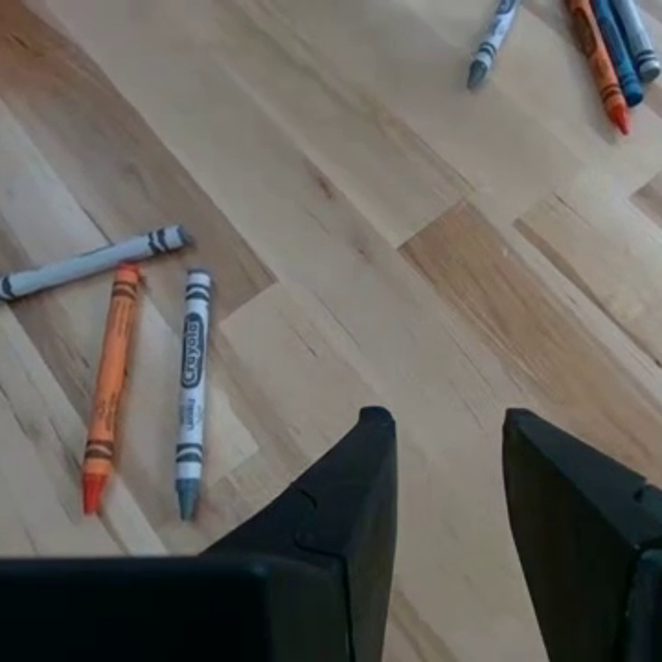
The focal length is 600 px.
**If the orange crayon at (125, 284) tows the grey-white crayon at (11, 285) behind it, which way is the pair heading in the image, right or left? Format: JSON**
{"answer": "right"}

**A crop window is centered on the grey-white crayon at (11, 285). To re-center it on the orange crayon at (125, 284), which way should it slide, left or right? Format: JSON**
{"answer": "right"}

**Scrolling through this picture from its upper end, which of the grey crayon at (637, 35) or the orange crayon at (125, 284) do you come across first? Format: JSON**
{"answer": "the grey crayon"}

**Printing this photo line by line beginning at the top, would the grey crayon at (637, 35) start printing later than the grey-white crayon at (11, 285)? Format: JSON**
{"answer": "no"}

